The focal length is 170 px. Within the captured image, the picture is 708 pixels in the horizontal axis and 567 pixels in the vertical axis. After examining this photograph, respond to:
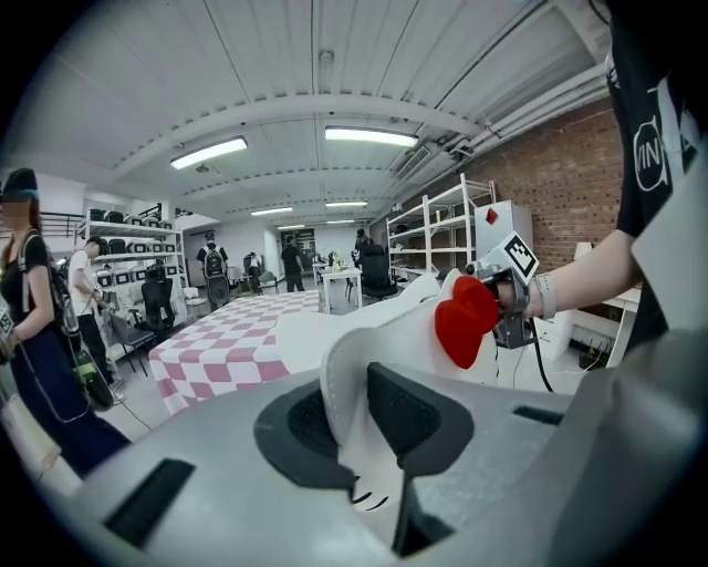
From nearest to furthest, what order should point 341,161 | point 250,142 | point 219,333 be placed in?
point 219,333 → point 250,142 → point 341,161

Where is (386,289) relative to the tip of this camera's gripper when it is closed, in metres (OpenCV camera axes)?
(0.514, 0.083, 2.699)

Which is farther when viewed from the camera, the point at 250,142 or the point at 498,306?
the point at 250,142

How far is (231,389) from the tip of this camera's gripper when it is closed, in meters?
0.542

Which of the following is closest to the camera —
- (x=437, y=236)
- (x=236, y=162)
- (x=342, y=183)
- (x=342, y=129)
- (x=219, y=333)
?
(x=219, y=333)

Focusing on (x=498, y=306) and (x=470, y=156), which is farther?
(x=470, y=156)

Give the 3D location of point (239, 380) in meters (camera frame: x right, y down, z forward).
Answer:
(-0.336, 0.286, 0.385)

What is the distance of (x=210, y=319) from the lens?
2.139 ft

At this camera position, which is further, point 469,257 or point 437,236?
point 437,236

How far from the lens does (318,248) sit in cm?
526.4

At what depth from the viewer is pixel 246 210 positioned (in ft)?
15.207

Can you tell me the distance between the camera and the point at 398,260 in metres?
4.742

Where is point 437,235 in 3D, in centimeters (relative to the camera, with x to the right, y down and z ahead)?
(180.6, -102.6, 342.7)

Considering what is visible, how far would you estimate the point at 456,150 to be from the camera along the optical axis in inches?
76.95

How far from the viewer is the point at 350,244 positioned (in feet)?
17.675

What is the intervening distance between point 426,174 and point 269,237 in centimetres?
476.4

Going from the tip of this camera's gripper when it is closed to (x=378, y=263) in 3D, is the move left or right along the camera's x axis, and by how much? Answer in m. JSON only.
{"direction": "right", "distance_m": 0.396}

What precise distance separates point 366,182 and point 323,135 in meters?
2.104

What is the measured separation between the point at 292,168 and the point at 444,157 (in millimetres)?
2922

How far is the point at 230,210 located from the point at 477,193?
256.54 inches

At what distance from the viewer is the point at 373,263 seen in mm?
2903

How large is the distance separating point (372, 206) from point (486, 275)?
557.9 cm

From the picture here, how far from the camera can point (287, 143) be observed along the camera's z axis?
2129 millimetres

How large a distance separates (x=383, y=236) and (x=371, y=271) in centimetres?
287.7

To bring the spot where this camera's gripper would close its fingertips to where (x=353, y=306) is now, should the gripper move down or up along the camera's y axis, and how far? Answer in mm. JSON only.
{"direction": "down", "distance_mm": 451}

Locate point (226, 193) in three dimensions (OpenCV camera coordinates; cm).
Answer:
(-321.7, -219.5, 325.7)

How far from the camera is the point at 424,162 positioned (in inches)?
101.76
